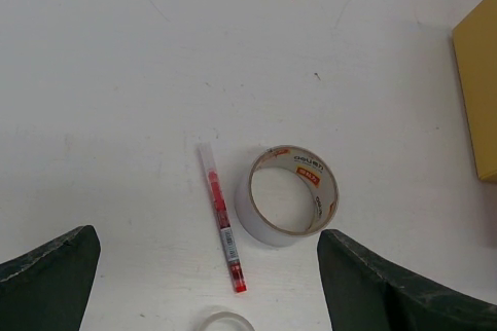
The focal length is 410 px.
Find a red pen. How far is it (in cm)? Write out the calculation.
Location: (206, 152)
Opposite edges: (203, 143), (240, 291)
Size in the image = sqrt((240 - 203)^2 + (291 - 143)^2) = 153 px
Physical size ≈ 14.4 cm
Distance from the camera = focal length * physical size / size in the image = 410 * 14.4 / 153 = 38.6 cm
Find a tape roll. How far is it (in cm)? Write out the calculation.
Location: (300, 161)
Opposite edges: (237, 216), (332, 172)
Size in the image = sqrt((332 - 237)^2 + (216 - 172)^2) = 105 px
Physical size ≈ 9.3 cm
Distance from the camera = focal length * physical size / size in the image = 410 * 9.3 / 105 = 36.3 cm
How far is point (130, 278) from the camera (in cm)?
34.5
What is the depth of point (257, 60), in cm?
43.9
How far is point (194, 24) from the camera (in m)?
0.44
